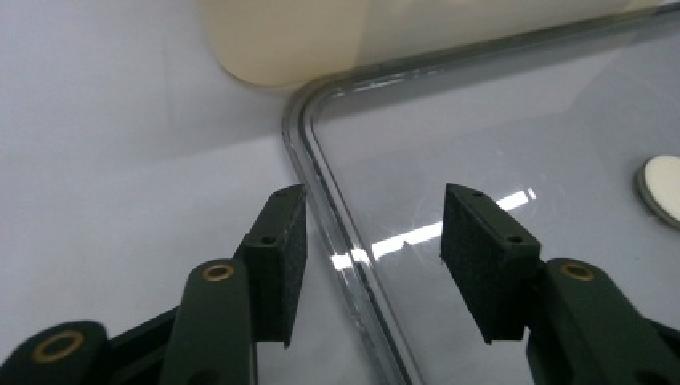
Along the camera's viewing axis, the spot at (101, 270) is four inches out.
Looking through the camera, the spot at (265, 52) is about five inches away.
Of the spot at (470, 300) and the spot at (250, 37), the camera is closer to the spot at (470, 300).
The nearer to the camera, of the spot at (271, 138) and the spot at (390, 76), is the spot at (271, 138).
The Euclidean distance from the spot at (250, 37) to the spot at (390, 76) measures three inches.
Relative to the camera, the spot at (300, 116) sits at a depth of six inches.
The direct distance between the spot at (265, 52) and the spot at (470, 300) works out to four inches.
